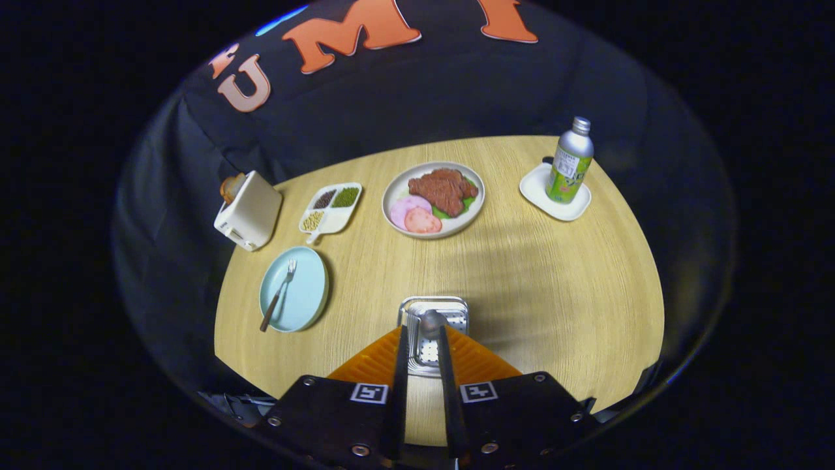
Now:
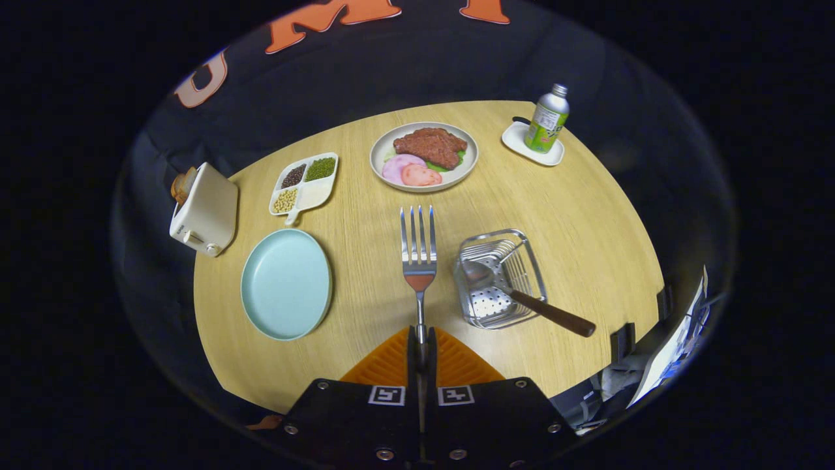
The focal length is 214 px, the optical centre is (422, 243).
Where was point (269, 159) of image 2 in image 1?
[312, 176]
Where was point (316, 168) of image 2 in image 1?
[342, 195]
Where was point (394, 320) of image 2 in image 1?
[365, 339]
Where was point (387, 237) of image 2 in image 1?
[379, 273]
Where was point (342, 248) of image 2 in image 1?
[344, 273]
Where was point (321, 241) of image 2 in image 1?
[330, 263]
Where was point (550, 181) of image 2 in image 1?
[559, 238]
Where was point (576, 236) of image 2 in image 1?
[566, 303]
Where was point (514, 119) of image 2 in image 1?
[544, 159]
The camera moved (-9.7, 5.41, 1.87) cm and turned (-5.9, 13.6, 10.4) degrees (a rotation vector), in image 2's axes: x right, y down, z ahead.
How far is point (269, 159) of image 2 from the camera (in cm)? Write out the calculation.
Match in image 1: (312, 176)
Lens distortion: too large to triangulate
Depth by eye ≈ 47.5 cm
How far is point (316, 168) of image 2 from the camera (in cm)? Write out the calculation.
Match in image 1: (342, 195)
Lens distortion: too large to triangulate
Depth by eye ≈ 39.2 cm
